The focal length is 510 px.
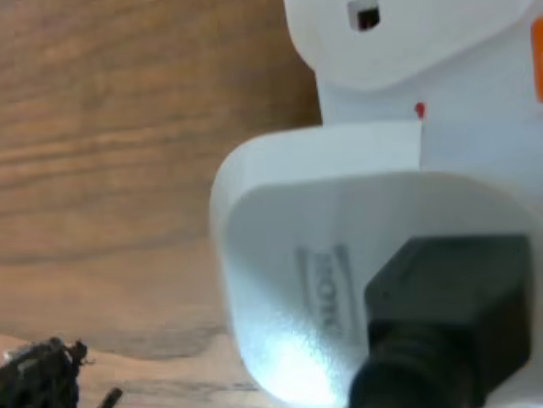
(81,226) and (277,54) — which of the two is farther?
(81,226)

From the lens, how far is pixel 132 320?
6.94 inches

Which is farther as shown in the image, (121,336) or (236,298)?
(121,336)

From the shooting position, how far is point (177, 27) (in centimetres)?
14.5

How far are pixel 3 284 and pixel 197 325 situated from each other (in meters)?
0.08

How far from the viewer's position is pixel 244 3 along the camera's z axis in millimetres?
136

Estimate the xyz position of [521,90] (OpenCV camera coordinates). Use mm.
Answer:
(46, -21, 89)

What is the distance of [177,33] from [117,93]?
0.03 meters

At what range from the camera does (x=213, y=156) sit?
0.15 metres

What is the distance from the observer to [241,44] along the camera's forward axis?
0.455 feet

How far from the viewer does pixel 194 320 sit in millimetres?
166

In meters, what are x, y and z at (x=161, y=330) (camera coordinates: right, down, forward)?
(-0.036, 0.041, 0.172)

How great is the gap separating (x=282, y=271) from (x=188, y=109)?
83mm

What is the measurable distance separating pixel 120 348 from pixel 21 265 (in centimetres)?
4.9

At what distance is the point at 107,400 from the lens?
190 mm

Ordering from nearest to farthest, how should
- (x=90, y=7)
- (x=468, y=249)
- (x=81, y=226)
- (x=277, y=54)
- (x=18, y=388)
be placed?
(x=468, y=249)
(x=18, y=388)
(x=277, y=54)
(x=90, y=7)
(x=81, y=226)

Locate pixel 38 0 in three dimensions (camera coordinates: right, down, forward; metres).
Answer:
(-0.073, -0.064, 0.163)

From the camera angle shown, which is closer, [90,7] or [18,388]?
[18,388]

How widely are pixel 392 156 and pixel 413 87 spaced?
0.101 ft

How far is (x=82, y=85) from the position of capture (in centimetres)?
16.3

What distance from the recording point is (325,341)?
8.1 centimetres

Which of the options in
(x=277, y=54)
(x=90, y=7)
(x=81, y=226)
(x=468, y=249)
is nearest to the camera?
(x=468, y=249)
